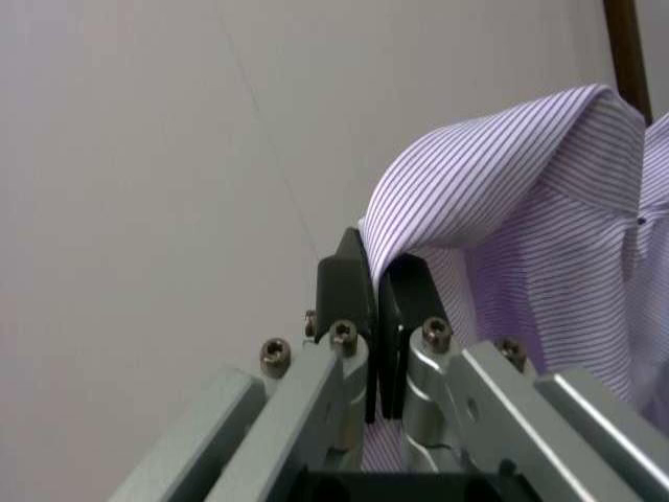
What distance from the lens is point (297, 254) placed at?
2.380 feet

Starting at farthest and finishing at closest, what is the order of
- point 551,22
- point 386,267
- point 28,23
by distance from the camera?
point 551,22 > point 28,23 > point 386,267

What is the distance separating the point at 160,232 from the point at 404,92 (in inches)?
21.34

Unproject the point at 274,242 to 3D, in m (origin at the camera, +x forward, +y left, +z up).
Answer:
(0.711, 0.119, 0.018)

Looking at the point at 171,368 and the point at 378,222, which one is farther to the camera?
the point at 171,368

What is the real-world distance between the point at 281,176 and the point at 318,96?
0.462 feet

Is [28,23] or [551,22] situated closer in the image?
[28,23]

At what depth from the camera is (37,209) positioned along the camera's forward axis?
0.607 meters

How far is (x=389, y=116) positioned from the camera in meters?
0.723

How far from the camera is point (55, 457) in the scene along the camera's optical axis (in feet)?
2.232

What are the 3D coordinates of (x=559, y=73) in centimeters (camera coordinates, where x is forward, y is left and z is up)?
(79.9, -54.3, 32.0)

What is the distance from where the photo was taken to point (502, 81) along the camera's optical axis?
77.0cm

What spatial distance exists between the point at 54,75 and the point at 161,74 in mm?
172

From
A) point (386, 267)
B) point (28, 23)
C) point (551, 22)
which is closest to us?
point (386, 267)

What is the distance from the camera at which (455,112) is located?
2.471ft

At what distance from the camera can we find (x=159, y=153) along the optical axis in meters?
0.637

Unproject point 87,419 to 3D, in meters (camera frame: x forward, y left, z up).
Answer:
(0.683, 0.495, -0.253)

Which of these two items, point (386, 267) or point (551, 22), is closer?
point (386, 267)

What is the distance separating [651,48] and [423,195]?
1116 millimetres

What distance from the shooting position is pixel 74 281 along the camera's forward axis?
63.9 centimetres

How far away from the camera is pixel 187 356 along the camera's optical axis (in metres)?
0.708

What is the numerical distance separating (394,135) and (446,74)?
15.4cm

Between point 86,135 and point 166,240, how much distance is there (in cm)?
19.2
